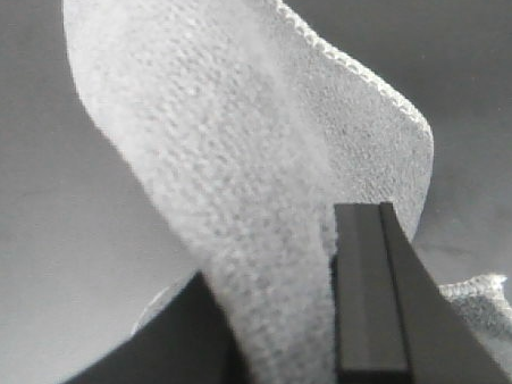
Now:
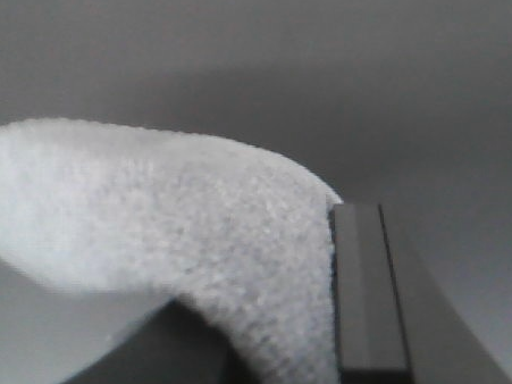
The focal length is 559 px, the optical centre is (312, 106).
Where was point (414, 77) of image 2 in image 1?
out of view
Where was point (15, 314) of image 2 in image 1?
[77, 222]
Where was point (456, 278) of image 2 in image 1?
out of view
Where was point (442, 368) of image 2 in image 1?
on the gripper
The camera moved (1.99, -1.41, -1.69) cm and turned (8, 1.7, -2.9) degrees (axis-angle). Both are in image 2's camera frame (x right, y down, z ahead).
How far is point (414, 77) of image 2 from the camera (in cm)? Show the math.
Match in image 1: out of view, so can't triangulate
Estimated depth ≈ 33.5 cm
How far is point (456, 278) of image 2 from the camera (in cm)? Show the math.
Match in image 1: out of view, so can't triangulate
Estimated depth ≈ 30.7 cm
